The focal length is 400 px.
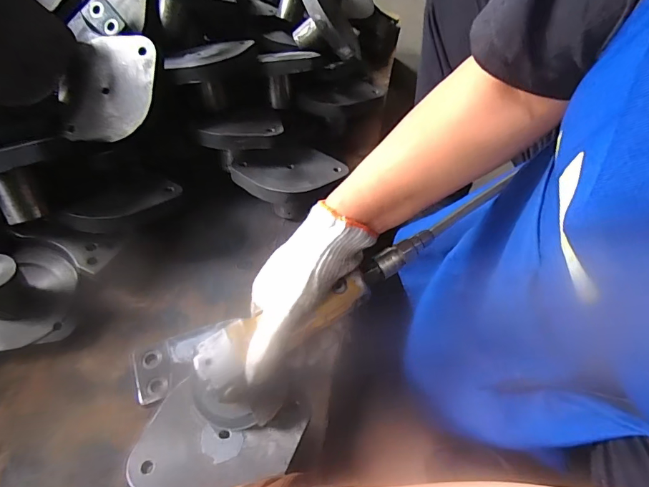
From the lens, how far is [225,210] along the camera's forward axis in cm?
65.1

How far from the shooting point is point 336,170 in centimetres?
61.8

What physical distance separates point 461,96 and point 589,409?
26.4 centimetres

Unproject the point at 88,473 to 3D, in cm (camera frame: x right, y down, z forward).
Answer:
(-24.3, 23.7, 41.7)

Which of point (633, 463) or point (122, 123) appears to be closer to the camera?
point (633, 463)

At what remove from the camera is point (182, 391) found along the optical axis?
0.41m

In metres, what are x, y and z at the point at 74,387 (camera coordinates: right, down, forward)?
(-0.288, 0.166, 0.467)

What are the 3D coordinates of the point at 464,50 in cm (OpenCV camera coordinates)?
(16.5, -22.7, 47.7)

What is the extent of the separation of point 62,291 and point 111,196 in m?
0.14

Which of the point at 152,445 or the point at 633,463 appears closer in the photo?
the point at 633,463

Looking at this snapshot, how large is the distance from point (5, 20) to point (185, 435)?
20.27 inches

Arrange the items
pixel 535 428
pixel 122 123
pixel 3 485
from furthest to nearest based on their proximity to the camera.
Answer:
pixel 122 123 > pixel 3 485 > pixel 535 428

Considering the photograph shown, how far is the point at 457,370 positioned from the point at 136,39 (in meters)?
0.57

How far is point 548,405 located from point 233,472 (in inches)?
11.23

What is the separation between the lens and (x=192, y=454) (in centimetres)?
37.8

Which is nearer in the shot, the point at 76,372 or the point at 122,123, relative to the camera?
the point at 76,372

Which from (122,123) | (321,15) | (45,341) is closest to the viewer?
(45,341)

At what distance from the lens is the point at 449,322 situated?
0.47 m

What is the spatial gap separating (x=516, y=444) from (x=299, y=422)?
0.670 ft

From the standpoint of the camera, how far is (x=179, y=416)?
39.6 cm

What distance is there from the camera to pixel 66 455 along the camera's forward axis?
16.71 inches

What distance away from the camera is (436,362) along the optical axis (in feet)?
1.60

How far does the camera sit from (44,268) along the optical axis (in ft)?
1.72
